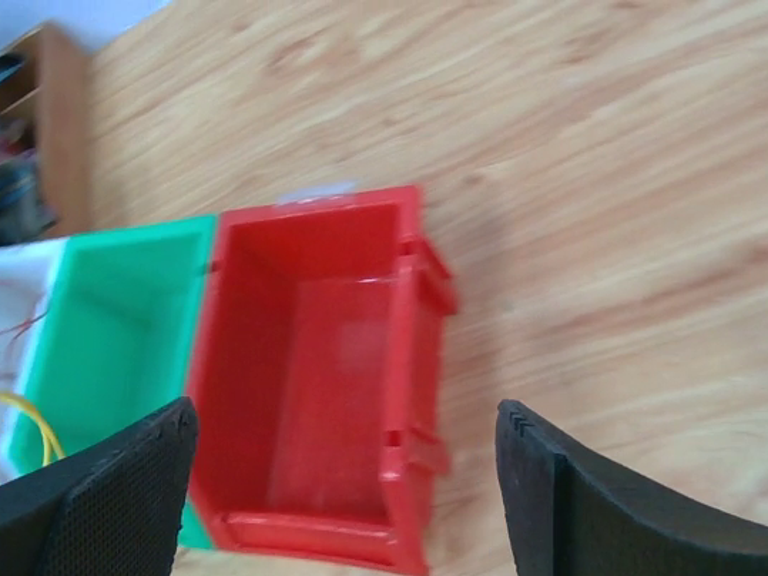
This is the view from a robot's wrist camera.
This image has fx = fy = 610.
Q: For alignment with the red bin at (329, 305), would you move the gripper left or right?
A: Left.
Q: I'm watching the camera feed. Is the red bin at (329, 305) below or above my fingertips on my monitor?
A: Above.
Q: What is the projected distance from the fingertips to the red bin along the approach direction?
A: About 18.2 centimeters.
